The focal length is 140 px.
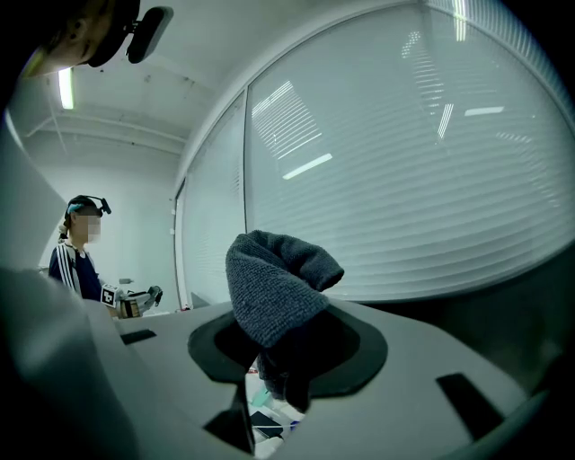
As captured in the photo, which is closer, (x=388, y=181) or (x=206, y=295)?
(x=388, y=181)

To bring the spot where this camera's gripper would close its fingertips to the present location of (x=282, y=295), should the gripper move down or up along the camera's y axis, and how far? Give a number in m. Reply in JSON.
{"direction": "up", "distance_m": 0.021}

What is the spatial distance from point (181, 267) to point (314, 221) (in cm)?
164.6

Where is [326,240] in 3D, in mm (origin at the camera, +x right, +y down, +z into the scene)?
(97, 30, 334)

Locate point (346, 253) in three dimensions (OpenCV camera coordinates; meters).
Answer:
(0.137, 0.059, 0.302)

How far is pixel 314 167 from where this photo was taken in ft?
1.189

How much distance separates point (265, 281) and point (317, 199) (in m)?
0.321

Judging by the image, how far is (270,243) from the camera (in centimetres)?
10.0

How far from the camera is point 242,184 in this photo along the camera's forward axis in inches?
21.59

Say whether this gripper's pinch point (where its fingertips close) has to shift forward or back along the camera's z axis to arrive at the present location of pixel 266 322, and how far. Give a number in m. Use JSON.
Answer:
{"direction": "back", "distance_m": 0.050}

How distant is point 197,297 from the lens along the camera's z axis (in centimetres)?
83.6

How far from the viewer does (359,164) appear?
287 mm

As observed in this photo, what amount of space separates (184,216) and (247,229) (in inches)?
49.81

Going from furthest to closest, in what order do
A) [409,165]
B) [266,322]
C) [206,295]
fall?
[206,295] > [409,165] > [266,322]

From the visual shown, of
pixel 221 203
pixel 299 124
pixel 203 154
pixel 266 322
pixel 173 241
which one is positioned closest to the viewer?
pixel 266 322

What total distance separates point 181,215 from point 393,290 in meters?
1.940

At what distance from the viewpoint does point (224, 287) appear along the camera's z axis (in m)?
0.637

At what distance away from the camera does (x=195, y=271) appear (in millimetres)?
954

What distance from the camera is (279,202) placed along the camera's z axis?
43.6 cm

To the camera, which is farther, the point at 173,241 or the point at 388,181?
the point at 173,241

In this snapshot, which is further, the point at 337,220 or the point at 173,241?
the point at 173,241

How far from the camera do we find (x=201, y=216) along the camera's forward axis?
35.26 inches

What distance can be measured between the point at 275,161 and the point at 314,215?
26.0 cm

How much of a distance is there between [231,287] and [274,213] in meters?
0.390

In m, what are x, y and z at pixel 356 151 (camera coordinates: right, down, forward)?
(0.170, -0.193, 0.291)

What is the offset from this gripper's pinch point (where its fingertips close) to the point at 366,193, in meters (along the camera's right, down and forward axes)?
(0.184, -0.132, 0.172)

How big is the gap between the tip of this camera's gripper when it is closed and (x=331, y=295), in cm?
26.7
